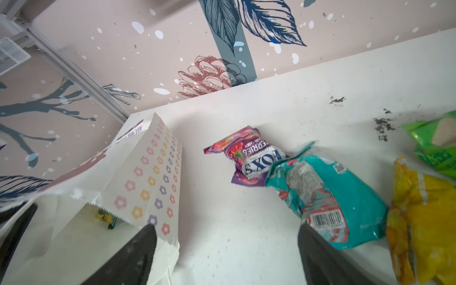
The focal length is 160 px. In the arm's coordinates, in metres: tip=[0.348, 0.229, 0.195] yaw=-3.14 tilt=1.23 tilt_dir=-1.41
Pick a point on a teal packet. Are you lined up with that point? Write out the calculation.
Teal packet: at (333, 201)
Spot straight below the gripper: (280, 268)
Offset right in the picture ≈ 0.084 m
Offset up in the picture ≈ 0.056 m
Picture right, in the arm's axes = (cos(yaw), sin(yaw)) = (cos(-3.14), sin(-3.14)) = (-1.000, -0.002)
Picture up, in the arm's axes = (-sin(yaw), cos(yaw)) = (0.002, -1.000)
Move = offset right × picture right + offset up × picture up = 0.084 × (-1.000, -0.002) + 0.056 × (0.002, -1.000) = (-0.084, -0.056) m
Goal = tip + move = (0.348, 0.229) + (-0.084, -0.056) = (0.264, 0.173) m
Length of the move = √((-0.084)² + (-0.056)²) = 0.101 m
Lined up (within 0.02 m)? 0.101 ≥ 0.02, so no
